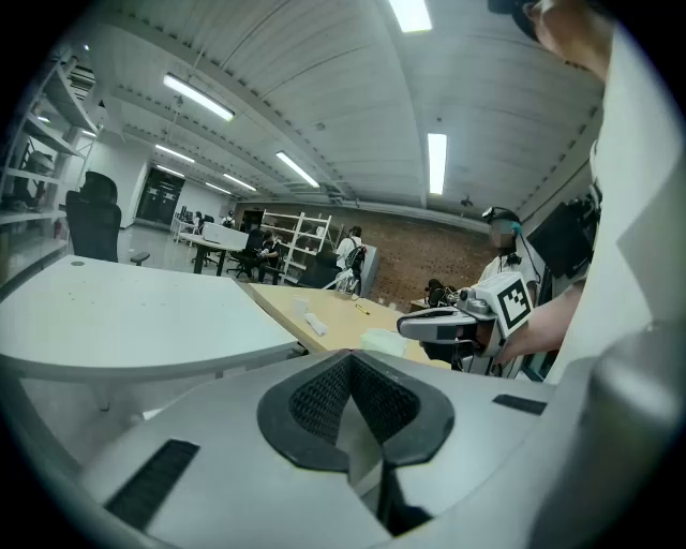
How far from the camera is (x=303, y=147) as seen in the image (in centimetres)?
239.5

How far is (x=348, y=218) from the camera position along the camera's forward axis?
4190mm

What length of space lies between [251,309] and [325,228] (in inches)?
136.92

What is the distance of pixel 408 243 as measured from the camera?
3.481m

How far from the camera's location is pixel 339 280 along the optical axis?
3.996 feet

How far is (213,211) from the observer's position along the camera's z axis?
4.559 m

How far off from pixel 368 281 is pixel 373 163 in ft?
7.454

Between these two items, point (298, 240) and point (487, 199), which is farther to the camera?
point (298, 240)

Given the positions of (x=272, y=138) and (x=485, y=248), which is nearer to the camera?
(x=272, y=138)

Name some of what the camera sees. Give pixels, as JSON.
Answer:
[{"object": "tissue pack", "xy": [383, 342]}]

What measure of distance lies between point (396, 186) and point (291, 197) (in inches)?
132.93

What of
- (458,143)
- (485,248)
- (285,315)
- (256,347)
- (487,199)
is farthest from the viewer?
(485,248)

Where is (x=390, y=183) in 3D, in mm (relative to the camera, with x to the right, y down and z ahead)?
(916, -1853, 3064)

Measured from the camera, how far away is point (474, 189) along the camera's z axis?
217.8cm

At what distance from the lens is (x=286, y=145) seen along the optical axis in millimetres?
2538

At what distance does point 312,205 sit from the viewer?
476.0 centimetres

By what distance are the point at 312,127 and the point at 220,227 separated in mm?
2073

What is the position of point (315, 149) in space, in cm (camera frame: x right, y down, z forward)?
(-58.2, -231.7, 258.5)
